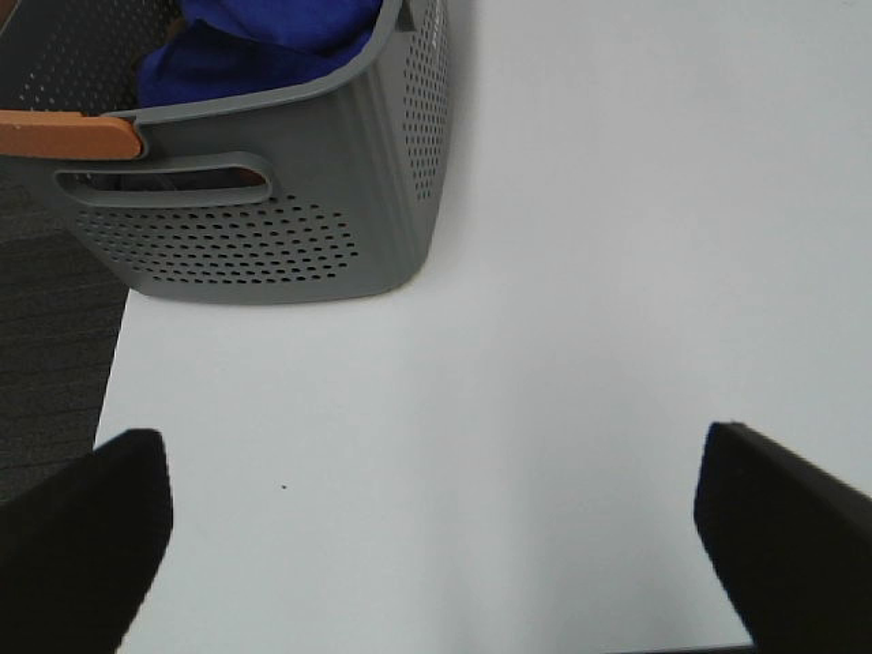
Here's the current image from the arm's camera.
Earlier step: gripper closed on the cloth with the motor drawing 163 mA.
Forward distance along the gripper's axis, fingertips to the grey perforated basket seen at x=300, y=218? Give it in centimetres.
28.0
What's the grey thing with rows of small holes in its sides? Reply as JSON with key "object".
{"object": "basket"}
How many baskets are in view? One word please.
One
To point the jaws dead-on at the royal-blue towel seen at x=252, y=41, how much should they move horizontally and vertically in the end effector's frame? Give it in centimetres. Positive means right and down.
[-12.1, -7.2]
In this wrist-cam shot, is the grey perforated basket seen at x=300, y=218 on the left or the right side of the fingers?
left
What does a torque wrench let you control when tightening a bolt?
The tightening torque applied
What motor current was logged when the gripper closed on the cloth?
163 mA
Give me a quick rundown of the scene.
A grey perforated plastic basket sits at the upper left of a white tabletop, with dark blue fabric inside and an orange piece across its near rim. The rest of the table is mostly bare, apart from a tiny dark speck. Dark gripper fingers poke in at the lower left and lower right corners.
